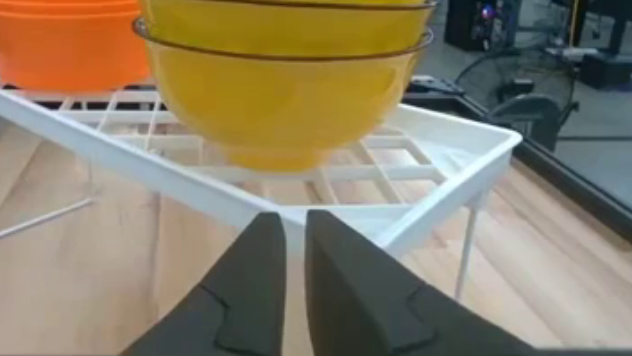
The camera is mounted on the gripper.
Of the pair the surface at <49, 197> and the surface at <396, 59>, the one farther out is the surface at <49, 197>.
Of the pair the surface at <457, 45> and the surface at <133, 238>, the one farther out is the surface at <457, 45>.
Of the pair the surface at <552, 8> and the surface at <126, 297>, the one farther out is the surface at <552, 8>.
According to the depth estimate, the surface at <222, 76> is eighteen centimetres from the camera.
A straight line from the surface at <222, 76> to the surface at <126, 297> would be twenty-five centimetres long.
